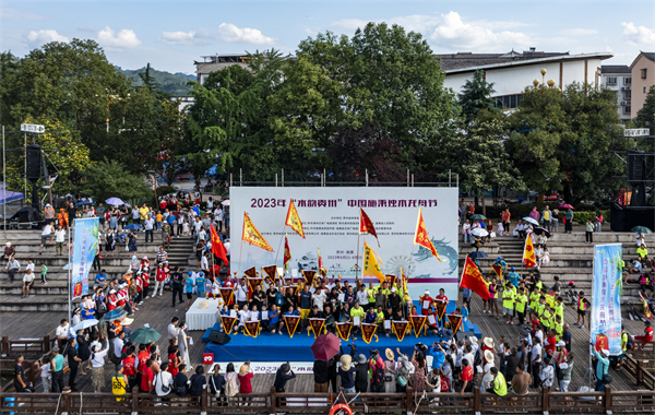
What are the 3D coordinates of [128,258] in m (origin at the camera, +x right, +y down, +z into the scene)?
(-9.00, 2.29, 23.33)

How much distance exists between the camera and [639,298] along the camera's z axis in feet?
71.2

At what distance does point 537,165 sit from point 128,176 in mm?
25225

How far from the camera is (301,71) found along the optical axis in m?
29.7

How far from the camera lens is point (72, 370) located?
13.5 m

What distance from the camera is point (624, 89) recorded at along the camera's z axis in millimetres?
74938

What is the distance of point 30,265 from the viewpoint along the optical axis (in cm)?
2125

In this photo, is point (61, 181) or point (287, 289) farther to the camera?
point (61, 181)

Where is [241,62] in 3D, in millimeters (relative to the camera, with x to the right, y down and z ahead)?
(-12938, -21838, 78000)

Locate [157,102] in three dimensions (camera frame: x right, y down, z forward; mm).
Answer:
(-16275, -10100, 49531)

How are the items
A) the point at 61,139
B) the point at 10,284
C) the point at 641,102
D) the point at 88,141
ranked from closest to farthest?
the point at 10,284
the point at 61,139
the point at 88,141
the point at 641,102

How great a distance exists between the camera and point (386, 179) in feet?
94.1

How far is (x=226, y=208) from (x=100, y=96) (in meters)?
16.0

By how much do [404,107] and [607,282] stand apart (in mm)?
19027

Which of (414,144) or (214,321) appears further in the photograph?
(414,144)

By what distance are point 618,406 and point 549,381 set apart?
5.28 ft

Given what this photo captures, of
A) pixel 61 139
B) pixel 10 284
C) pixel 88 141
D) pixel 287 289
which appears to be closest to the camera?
pixel 287 289

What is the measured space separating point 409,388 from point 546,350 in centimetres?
473

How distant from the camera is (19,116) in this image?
33.4 metres

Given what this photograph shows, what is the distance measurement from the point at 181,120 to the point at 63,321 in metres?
27.6

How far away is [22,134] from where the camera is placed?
107ft

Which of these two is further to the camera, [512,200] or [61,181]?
[512,200]

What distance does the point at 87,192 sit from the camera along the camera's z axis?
31.6 m
